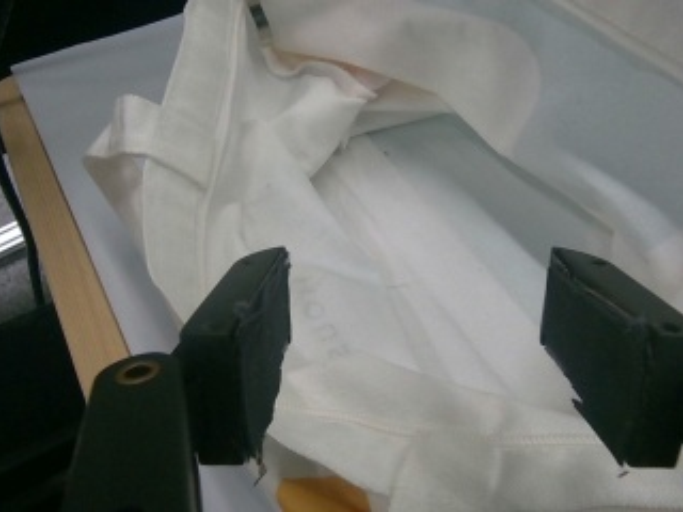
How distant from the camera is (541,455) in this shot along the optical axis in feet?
0.397

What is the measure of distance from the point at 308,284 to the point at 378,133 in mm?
154

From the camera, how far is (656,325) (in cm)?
6.6

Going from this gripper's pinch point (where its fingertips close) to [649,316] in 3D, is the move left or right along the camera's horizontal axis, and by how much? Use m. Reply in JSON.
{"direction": "right", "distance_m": 0.030}

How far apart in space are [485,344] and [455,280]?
0.040 metres

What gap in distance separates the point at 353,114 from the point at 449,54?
0.063 meters

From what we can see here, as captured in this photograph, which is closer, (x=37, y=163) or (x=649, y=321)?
(x=649, y=321)

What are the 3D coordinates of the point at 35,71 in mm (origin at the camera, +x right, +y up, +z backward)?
(-264, 160, -420)

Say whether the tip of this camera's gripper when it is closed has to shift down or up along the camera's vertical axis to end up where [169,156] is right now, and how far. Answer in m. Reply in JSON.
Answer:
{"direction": "up", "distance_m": 0.046}

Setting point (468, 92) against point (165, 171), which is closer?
point (165, 171)

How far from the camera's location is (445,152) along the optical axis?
12.04 inches

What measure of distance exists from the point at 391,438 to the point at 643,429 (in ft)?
0.255

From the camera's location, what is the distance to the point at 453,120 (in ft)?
1.052

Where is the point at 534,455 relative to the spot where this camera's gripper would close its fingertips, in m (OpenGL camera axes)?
(0.035, -0.048, -0.010)

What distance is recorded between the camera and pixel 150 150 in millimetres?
185

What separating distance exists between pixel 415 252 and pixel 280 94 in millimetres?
127

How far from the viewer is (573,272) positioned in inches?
3.41

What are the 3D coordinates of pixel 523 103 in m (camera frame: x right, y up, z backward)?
(0.097, 0.081, -0.240)

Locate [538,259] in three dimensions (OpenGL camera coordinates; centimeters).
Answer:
(11.0, -0.2, -25.2)

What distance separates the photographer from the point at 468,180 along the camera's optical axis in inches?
11.43

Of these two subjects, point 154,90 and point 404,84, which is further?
point 154,90

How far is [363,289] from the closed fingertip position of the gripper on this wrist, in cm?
11.2

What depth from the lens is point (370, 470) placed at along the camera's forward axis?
0.124 m

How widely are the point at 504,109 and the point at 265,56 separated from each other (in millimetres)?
148

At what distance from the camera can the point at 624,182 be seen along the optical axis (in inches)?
7.98

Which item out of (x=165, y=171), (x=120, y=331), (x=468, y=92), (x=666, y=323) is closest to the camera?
(x=666, y=323)

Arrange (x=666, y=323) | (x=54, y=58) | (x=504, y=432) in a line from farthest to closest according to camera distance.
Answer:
(x=54, y=58) > (x=504, y=432) > (x=666, y=323)
